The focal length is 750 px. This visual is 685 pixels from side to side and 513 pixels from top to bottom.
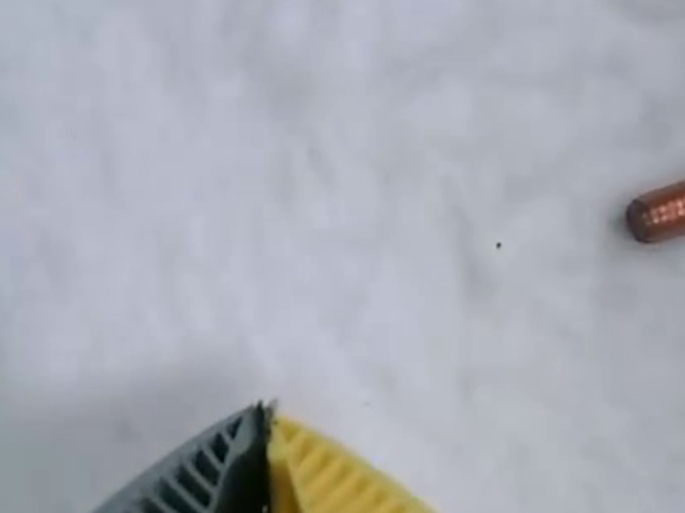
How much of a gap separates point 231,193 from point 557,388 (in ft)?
0.240

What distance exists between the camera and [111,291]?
0.146m

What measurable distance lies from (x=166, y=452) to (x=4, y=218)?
0.186ft

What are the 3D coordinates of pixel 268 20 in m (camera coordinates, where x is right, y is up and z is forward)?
(-0.015, 0.048, 0.157)

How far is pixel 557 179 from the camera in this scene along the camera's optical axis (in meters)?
0.150

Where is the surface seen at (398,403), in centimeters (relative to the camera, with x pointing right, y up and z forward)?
(1.1, -2.8, 14.1)

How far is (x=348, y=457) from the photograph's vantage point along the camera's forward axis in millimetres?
114

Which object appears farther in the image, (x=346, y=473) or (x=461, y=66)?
(x=461, y=66)

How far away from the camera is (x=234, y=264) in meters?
0.147

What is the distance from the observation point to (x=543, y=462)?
139 mm

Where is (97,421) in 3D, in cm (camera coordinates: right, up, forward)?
(-4.7, -3.1, 14.0)

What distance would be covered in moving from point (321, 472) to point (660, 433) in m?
0.069

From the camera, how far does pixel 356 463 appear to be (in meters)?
0.112

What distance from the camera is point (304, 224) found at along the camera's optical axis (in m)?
0.149

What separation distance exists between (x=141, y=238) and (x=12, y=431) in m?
0.044

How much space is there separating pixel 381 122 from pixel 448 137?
0.014 metres

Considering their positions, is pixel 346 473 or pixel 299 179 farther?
pixel 299 179

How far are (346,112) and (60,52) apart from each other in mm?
60

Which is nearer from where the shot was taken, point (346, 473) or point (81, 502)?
point (346, 473)

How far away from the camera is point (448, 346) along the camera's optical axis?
5.65 inches

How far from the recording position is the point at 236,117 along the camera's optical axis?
0.503 feet
